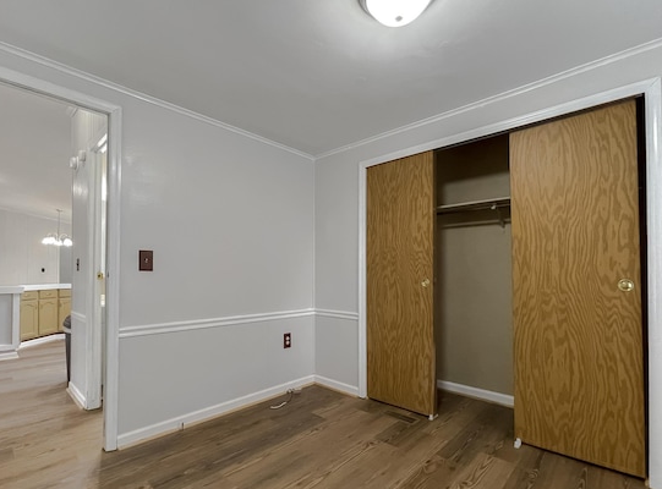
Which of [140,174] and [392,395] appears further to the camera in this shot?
[392,395]

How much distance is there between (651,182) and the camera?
5.83 feet

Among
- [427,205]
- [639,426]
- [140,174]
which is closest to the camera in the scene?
[639,426]

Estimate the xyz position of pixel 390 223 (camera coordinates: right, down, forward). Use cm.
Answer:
(49, -17, 279)

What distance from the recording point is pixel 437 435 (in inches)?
88.2

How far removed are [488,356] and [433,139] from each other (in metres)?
1.89

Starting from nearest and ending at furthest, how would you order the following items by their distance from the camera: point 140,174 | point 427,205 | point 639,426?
point 639,426
point 140,174
point 427,205

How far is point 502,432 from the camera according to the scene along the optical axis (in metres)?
2.29

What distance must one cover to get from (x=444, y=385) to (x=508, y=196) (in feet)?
5.94

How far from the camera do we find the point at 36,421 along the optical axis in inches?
92.2

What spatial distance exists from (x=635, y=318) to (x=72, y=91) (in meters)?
3.37

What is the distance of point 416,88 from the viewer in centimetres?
220

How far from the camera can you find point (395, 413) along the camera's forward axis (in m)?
2.57

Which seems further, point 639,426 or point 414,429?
point 414,429

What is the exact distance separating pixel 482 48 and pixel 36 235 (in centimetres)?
1024

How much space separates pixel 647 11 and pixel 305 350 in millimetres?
3133

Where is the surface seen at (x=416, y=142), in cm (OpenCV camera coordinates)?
(68, -80, 271)

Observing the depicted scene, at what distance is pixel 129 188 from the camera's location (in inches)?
84.3

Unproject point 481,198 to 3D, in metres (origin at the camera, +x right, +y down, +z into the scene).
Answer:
(1.30, -0.39, 2.96)

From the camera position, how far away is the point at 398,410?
264 centimetres

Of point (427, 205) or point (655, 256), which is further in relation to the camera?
point (427, 205)

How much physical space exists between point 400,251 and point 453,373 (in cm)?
134

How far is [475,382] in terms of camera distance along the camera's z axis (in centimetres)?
296
